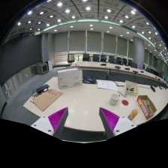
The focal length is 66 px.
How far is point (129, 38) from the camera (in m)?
3.433
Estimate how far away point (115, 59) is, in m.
4.899
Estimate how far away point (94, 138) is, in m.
0.826
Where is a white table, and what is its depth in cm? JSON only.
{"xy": [82, 101], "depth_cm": 64.0}
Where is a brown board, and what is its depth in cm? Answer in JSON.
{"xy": [46, 98], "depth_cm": 63.6}
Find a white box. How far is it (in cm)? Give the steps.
Pixel: (69, 77)
Edges: (57, 80), (82, 76)
Size in pixels = √((82 − 57)² + (80 − 76)²) = 25 px
Actual size ≈ 31.6 cm
Distance = focal length × actual size / size in pixels = 66 × 31.6 / 25 = 83.4 cm
